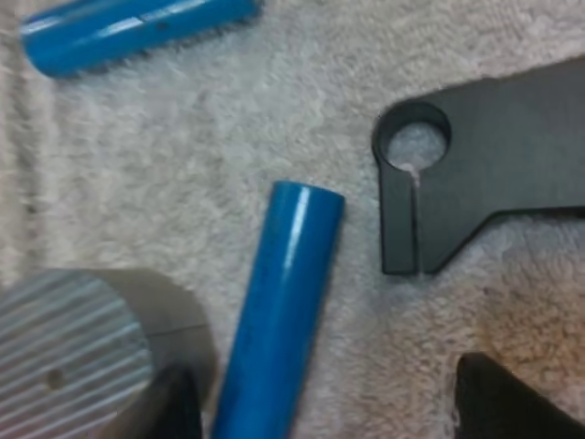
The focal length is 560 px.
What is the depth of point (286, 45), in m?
0.147
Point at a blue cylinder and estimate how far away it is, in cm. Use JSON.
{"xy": [271, 351], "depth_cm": 12.3}
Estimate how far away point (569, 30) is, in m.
0.127
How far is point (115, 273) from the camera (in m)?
0.132
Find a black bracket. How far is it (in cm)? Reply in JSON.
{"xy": [513, 130], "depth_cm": 11.6}
